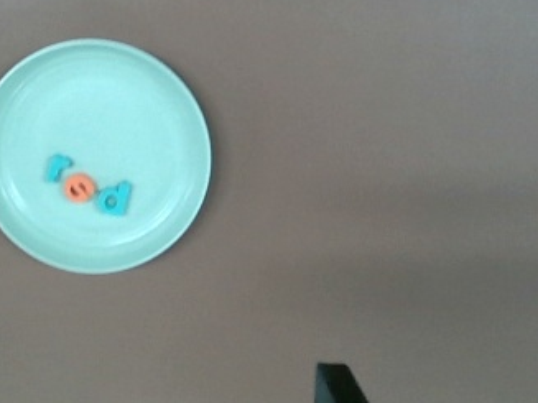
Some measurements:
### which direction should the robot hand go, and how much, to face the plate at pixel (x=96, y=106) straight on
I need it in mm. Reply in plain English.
To point right at the plate, I need to shift 53 mm to the left and 49 mm up.

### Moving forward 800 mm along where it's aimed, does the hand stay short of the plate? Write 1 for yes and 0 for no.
0

